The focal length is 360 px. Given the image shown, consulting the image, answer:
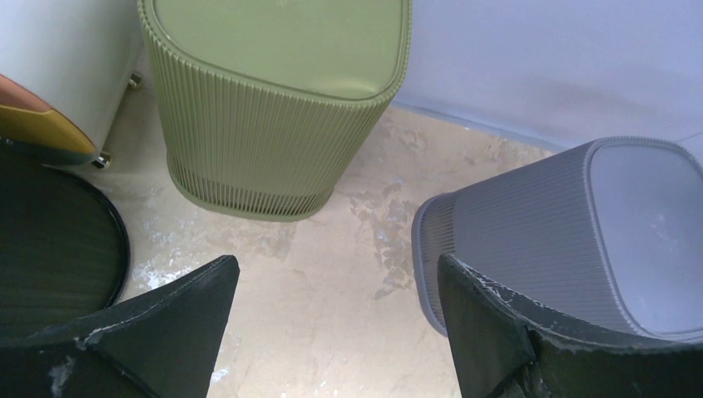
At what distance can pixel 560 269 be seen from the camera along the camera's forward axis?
13.66 inches

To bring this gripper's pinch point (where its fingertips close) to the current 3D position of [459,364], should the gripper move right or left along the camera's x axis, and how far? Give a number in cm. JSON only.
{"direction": "right", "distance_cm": 4.2}

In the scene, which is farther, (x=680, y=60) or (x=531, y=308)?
(x=680, y=60)

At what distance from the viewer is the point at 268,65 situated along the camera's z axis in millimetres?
250

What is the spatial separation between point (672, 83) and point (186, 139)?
2.350 ft

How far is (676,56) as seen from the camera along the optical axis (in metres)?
0.513

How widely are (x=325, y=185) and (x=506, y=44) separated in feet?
1.111

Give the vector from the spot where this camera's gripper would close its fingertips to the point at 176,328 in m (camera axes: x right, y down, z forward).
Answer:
(-0.039, 0.009, -0.057)

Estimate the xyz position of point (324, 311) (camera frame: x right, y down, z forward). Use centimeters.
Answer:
(-4.6, 15.7, 51.8)

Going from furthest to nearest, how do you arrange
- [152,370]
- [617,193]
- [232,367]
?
1. [232,367]
2. [617,193]
3. [152,370]

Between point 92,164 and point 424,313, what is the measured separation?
20.08 inches

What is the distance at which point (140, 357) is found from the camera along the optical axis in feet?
0.246

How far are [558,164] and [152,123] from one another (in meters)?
0.522

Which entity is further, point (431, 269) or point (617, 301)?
point (431, 269)

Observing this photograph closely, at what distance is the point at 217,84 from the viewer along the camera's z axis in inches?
9.71

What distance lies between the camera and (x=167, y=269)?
464 mm

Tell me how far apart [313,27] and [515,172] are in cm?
28.9

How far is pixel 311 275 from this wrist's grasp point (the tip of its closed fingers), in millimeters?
389

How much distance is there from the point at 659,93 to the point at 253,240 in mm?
700

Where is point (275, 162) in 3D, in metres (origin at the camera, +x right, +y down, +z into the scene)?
(-0.079, -0.040, 0.351)

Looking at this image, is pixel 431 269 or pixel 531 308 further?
pixel 431 269

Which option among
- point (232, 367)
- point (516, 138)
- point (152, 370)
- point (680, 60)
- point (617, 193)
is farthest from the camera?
point (516, 138)

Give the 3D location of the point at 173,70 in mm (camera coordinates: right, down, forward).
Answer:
(-127, -91, 245)

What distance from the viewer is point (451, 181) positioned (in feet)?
2.131

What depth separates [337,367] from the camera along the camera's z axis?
50.4cm

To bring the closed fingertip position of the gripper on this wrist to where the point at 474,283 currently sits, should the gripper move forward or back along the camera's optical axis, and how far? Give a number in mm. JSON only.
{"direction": "back", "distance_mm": 39}

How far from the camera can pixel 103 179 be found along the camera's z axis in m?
0.465
